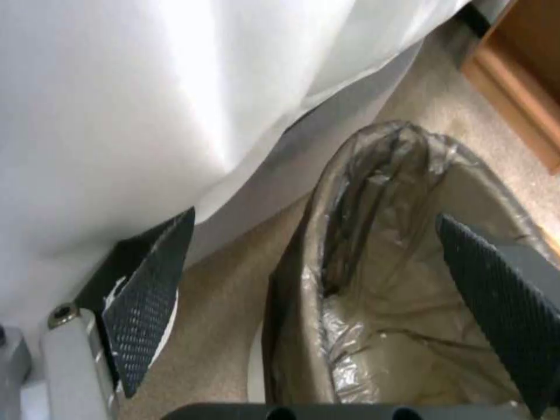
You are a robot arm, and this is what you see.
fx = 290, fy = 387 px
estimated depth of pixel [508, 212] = 24cm.
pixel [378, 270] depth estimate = 33cm.
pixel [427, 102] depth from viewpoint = 77cm.
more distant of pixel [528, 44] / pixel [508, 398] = Pixel [528, 44].
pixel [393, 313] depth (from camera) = 34cm.
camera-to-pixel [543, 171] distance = 85cm.
